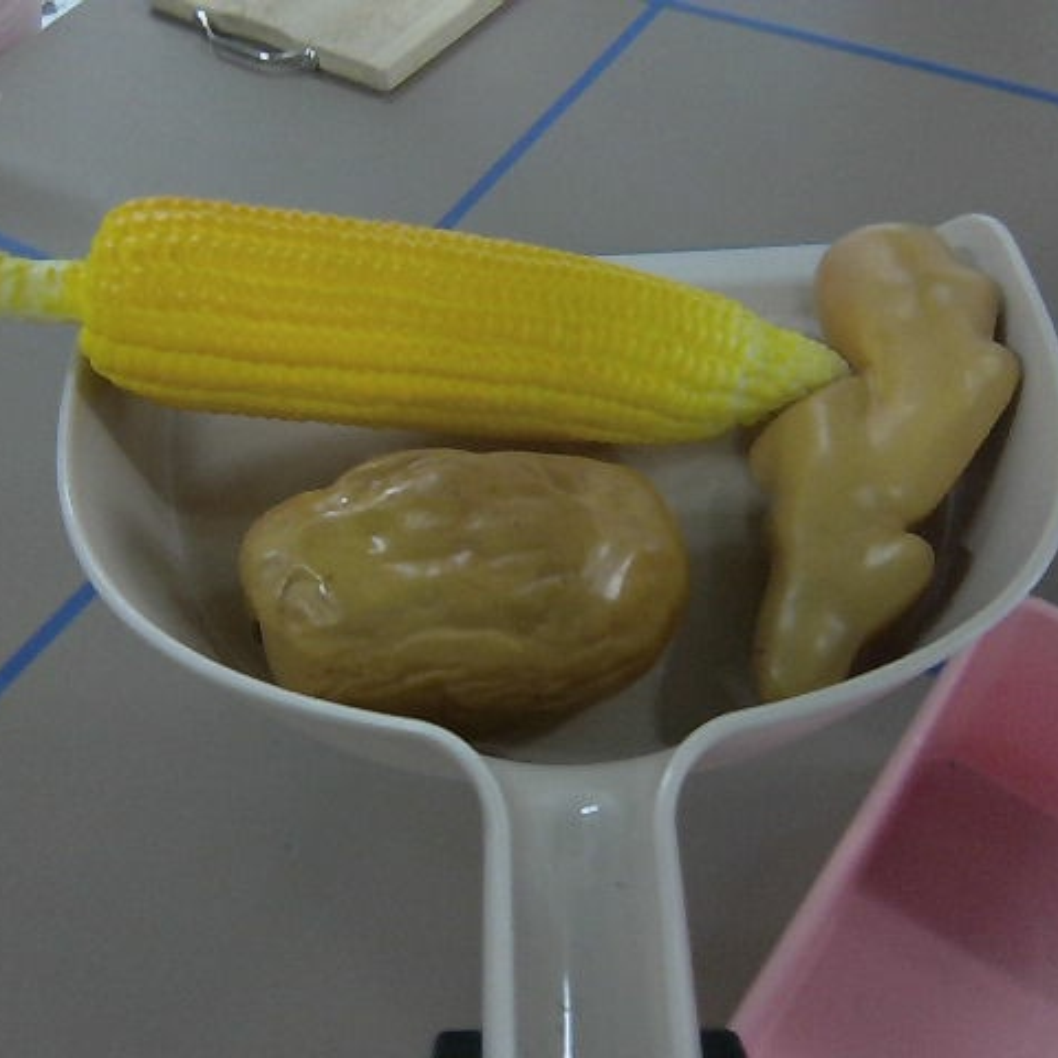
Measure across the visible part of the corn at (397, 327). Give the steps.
Physical span: about 4.3 cm
Endpoints: (388, 426), (408, 225)
Span in the image = sqrt((408 - 388)^2 + (426 - 225)^2) = 202 px
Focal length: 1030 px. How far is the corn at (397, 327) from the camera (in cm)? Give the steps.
Distance = focal length * physical span / span in the image = 1030 * 4.3 / 202 = 21.9 cm
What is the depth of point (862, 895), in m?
0.36
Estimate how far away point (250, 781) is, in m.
0.41
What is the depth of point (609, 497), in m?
0.22
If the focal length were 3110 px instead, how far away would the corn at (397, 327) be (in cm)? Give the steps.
Distance = focal length * physical span / span in the image = 3110 * 4.3 / 202 = 66.2 cm
